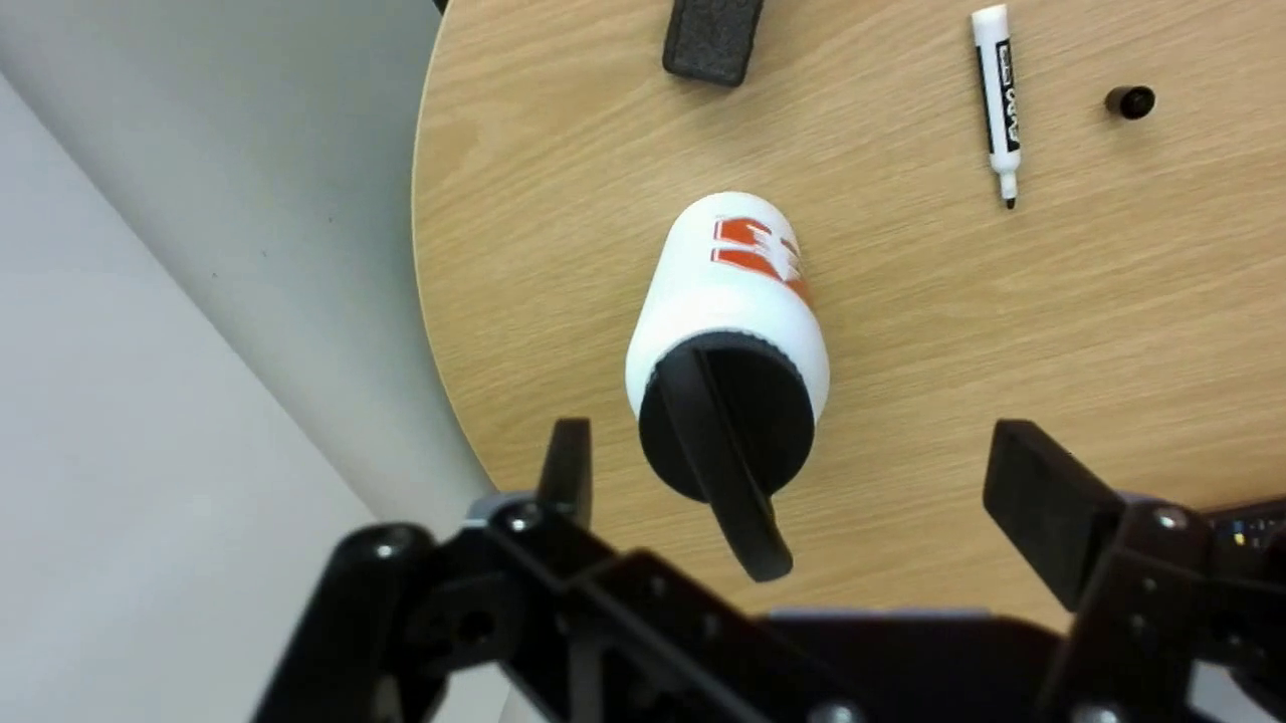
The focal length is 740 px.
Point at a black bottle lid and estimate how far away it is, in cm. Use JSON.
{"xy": [725, 410], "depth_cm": 25.4}
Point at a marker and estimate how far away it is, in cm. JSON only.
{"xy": [1002, 149], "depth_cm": 44.0}
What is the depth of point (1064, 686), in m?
0.07
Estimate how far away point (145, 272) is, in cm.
41.0
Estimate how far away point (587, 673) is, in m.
0.10
